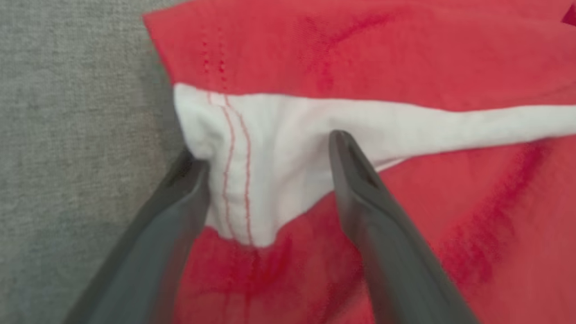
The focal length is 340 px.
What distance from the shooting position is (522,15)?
0.152 metres

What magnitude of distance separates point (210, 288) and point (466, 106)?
103mm

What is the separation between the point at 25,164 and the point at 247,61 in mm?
65

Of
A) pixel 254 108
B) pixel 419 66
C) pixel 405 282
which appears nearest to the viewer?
pixel 405 282

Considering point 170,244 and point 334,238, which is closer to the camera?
point 170,244

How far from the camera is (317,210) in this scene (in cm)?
10.8

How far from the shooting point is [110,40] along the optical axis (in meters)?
0.094

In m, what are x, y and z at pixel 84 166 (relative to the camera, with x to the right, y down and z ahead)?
(-0.056, 0.001, 0.090)

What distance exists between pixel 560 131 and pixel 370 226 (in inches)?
4.36

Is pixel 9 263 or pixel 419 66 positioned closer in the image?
pixel 9 263

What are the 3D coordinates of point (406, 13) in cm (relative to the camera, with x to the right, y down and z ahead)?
(4.2, -5.2, 11.5)

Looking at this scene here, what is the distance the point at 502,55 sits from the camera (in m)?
0.129

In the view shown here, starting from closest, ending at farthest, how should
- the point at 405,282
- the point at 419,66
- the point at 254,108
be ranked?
1. the point at 405,282
2. the point at 254,108
3. the point at 419,66

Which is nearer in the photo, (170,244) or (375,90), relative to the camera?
(170,244)

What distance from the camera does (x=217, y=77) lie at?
8.8 centimetres

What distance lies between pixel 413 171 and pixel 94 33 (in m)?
0.110

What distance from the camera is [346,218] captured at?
0.088 m

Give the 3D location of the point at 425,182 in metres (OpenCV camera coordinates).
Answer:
(0.046, 0.007, 0.117)

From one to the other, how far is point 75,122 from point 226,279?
6.1cm

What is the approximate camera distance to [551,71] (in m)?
0.139

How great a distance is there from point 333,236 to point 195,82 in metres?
0.061

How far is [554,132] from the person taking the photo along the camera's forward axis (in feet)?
0.446

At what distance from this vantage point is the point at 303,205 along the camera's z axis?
107 millimetres
